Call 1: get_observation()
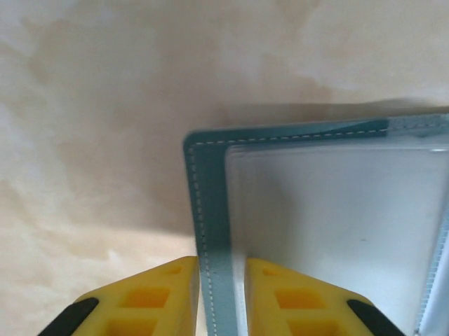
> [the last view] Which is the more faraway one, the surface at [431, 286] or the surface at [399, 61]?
surface at [431, 286]
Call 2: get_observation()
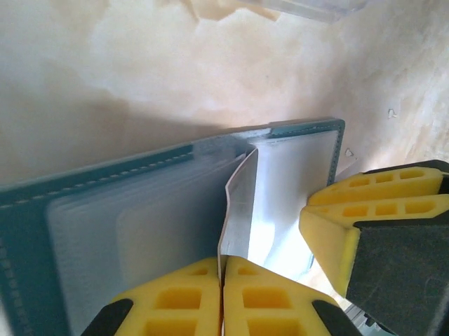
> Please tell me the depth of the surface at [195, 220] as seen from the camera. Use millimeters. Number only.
109
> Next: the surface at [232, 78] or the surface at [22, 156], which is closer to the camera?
surface at [22, 156]
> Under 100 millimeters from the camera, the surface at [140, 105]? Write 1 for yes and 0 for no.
1
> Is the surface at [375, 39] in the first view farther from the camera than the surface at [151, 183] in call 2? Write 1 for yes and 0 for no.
0
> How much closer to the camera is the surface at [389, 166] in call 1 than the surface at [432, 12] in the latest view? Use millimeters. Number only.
92
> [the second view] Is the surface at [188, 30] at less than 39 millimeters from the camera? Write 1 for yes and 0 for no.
0
